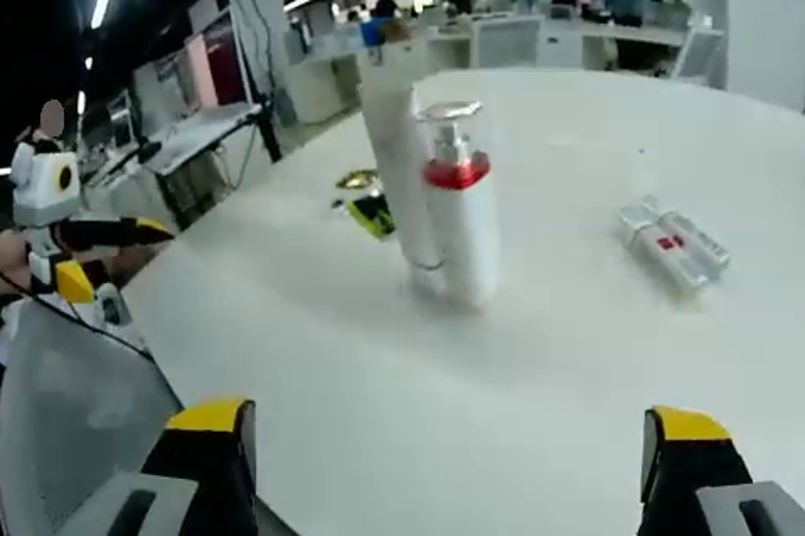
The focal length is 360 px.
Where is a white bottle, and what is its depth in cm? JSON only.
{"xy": [458, 186], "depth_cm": 22.6}
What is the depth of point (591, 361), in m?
0.236
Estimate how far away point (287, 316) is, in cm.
33.4
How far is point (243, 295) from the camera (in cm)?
37.3
